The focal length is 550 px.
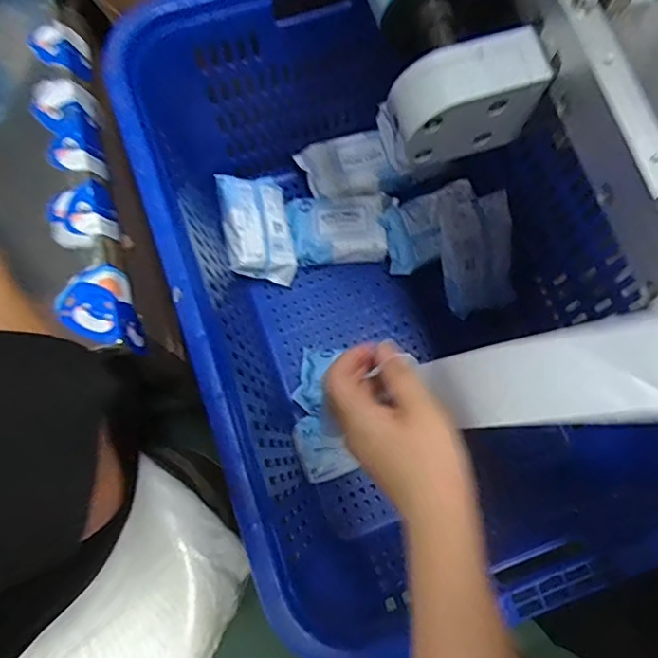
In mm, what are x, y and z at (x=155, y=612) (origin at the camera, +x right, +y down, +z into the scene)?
(-197, 323, 632)

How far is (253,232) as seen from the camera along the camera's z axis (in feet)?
2.709

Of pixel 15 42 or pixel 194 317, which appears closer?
pixel 194 317

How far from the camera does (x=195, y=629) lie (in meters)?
0.627

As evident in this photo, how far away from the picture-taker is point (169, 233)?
1.800 feet

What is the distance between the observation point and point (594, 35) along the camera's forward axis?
33.3cm

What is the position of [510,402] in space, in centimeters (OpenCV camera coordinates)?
(11.1, 4.5, 33.7)

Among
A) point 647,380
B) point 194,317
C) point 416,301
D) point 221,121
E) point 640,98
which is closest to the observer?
point 647,380

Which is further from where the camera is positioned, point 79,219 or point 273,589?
point 79,219

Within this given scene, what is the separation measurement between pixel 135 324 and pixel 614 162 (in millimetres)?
440

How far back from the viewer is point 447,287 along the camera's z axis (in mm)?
843

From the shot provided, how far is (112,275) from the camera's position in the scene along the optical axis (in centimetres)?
54.5

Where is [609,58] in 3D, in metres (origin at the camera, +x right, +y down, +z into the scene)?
(0.169, -0.164, 0.332)

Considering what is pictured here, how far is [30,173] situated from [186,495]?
1.326 ft

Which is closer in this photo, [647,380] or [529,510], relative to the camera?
[647,380]

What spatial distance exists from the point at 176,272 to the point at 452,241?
1.400 feet

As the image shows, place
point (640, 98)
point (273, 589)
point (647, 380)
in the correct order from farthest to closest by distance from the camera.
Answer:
point (273, 589)
point (640, 98)
point (647, 380)

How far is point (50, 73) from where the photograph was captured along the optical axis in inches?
22.76

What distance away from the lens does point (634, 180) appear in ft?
1.061

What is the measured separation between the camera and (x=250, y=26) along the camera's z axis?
0.663 meters

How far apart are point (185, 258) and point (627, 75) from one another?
1.323 feet

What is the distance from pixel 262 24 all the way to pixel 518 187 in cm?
39.6

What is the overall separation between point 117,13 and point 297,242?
375 mm
